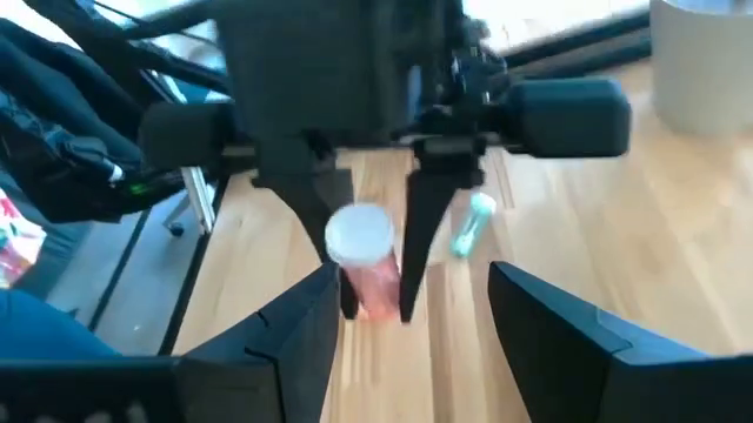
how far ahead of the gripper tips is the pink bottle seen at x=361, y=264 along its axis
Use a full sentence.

Ignoring sideways offset, the pink bottle seen at x=361, y=264 is ahead of the fingertips along the gripper's axis by 2.8 cm.

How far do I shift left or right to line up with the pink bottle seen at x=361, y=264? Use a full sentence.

The lateral shift required before the jaws line up with the pink bottle seen at x=361, y=264 is 1.9 cm left.

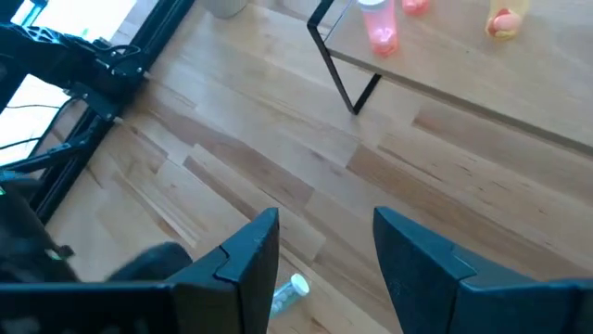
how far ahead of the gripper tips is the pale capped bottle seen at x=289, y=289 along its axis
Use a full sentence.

Ignoring sideways offset, the pale capped bottle seen at x=289, y=289 is ahead of the fingertips along the gripper's axis by 20.4 cm.

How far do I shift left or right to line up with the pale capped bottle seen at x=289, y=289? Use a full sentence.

The lateral shift required before the jaws line up with the pale capped bottle seen at x=289, y=289 is 2.8 cm left.

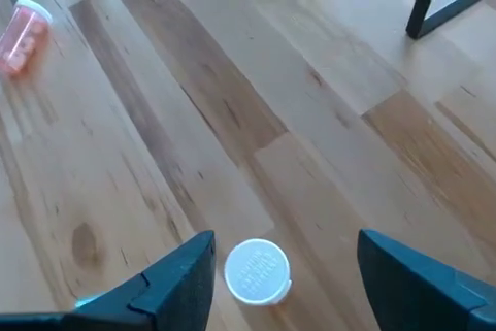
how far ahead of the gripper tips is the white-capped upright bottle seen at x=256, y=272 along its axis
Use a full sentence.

Ignoring sideways offset, the white-capped upright bottle seen at x=256, y=272 is ahead of the fingertips along the gripper's axis by 1.8 cm.

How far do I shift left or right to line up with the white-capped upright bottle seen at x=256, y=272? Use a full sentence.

The lateral shift required before the jaws line up with the white-capped upright bottle seen at x=256, y=272 is 1.2 cm left.

